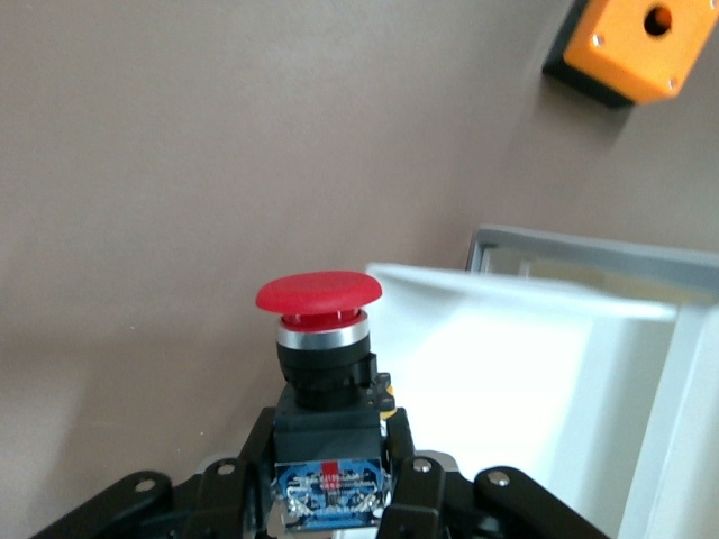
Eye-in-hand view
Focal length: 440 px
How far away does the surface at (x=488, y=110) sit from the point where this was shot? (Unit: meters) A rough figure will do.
The depth is 0.35 m.
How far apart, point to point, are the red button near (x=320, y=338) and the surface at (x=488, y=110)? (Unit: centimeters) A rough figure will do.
I'd say 30 cm.
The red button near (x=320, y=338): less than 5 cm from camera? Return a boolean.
False
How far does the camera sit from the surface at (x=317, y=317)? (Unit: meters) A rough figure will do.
The depth is 0.13 m.
